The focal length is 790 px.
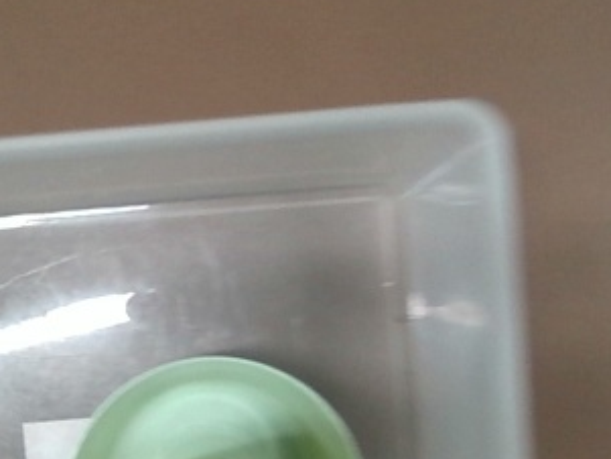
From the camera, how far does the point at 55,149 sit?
0.832ft

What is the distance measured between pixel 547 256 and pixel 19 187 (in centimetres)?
23.3

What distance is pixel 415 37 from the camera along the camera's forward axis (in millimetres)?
373

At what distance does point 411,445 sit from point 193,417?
0.099 metres

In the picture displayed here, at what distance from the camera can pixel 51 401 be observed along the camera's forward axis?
1.106 feet

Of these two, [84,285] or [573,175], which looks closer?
[84,285]

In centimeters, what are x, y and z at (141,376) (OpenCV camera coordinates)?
(-7.1, 6.3, 32.8)

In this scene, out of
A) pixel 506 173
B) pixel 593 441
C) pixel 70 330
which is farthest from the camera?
pixel 593 441

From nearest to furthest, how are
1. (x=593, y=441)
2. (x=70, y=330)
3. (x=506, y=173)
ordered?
(x=506, y=173) < (x=70, y=330) < (x=593, y=441)

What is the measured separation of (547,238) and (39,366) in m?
0.237

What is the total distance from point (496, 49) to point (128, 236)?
185 millimetres

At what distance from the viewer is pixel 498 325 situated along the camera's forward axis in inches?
10.63

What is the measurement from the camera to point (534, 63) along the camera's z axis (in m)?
0.379

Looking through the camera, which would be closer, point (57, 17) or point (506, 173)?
point (506, 173)

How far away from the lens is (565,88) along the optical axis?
37.9 cm

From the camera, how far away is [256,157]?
28.7cm

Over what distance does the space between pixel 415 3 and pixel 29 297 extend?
0.217m

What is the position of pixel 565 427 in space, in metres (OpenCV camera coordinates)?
(0.119, 0.091, 0.364)

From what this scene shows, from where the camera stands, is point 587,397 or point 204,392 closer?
point 204,392

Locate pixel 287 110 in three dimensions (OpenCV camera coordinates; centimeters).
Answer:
(-0.9, -5.2, 36.4)

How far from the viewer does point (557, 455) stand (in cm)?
36.2

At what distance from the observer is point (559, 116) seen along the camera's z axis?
0.378 metres

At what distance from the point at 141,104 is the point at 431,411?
18.6 centimetres
